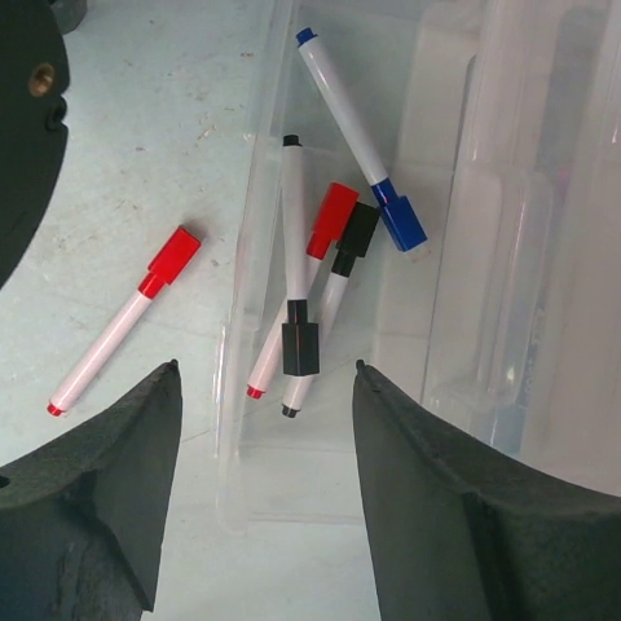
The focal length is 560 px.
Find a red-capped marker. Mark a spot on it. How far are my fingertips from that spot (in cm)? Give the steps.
Where the fingertips would meet: at (266, 374), depth ≈ 14.9 cm
Red-capped marker: at (170, 261), depth ≈ 24.8 cm
Ahead = object depth - fingertip depth = 24.8 - 14.9 = 9.9 cm
Right of the fingertips ≈ -4.4 cm
Down from the fingertips ≈ -3.8 cm
Straight-line distance = √(ahead² + right² + down²) = √(9.9² + (-4.4)² + (-3.8)²) = 11.5 cm
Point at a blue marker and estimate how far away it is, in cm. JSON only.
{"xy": [399, 216], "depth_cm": 24.9}
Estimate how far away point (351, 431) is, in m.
0.290
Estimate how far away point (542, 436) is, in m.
0.152
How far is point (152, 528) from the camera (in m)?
0.111
